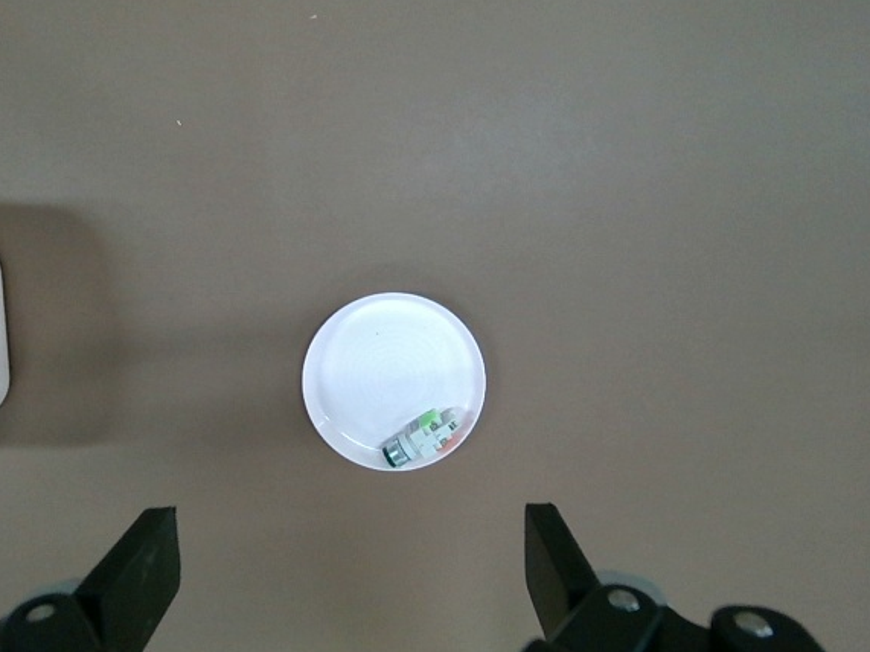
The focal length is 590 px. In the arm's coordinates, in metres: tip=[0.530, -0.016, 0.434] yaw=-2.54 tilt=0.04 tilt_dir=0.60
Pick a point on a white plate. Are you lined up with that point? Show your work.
White plate: pixel (392, 357)
Spot straight below the gripper: (394, 311)
Gap right in the picture ≈ -0.003 m
Gap up in the picture ≈ -0.047 m
Picture right, in the arm's axes = (cos(yaw), sin(yaw)) = (cos(-2.54), sin(-2.54)) = (-0.824, -0.566)
Picture up, in the arm's axes = (-sin(yaw), cos(yaw)) = (0.566, -0.824)
Move = gap right × picture right + gap up × picture up = -0.003 × (-0.824, -0.566) + (-0.047) × (0.566, -0.824) = (-0.024, 0.040) m
New position = tip + move = (0.530, -0.016) + (-0.024, 0.040) = (0.506, 0.024) m
Length of the move = √((-0.024)² + 0.040²) = 0.047 m
Lined up (within 0.02 m)? 0.047 ≥ 0.02, so no
